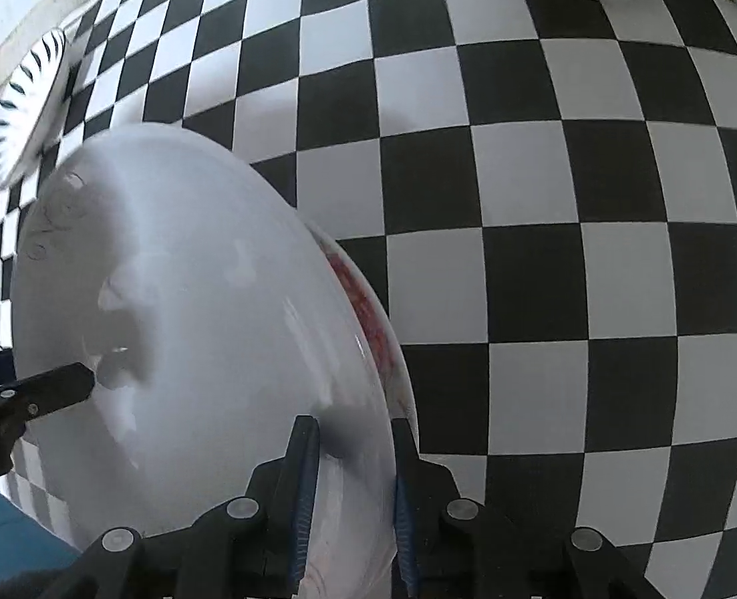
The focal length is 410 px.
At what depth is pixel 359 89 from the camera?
182mm

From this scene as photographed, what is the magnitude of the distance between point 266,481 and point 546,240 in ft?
0.437

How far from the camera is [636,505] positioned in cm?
13.4

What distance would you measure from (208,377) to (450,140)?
0.140 metres

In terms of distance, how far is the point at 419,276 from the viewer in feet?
0.558

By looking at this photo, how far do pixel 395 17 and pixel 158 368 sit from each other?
20.5 cm

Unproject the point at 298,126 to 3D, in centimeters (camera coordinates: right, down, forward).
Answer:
(-3.4, -8.7, 19.1)

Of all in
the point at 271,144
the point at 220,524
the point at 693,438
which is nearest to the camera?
the point at 220,524

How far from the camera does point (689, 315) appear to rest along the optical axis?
132 millimetres

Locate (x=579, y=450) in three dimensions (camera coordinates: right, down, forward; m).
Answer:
(0.087, 0.060, 0.146)

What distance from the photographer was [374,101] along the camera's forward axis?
0.179 m

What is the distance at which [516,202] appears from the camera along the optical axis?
0.517ft

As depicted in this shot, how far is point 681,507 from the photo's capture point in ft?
0.413

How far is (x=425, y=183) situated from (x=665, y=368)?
0.128 metres

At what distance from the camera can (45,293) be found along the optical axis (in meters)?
0.159

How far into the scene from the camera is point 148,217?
14.7 centimetres

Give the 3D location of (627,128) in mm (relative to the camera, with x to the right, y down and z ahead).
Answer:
(113, -76, 144)

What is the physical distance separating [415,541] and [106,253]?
0.170 meters

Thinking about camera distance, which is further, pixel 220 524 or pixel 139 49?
pixel 139 49

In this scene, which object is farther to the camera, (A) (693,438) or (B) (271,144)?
(B) (271,144)

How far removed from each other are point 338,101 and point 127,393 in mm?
172

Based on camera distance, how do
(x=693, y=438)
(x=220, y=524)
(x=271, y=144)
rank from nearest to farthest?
(x=220, y=524) < (x=693, y=438) < (x=271, y=144)

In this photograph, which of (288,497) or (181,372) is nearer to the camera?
(288,497)
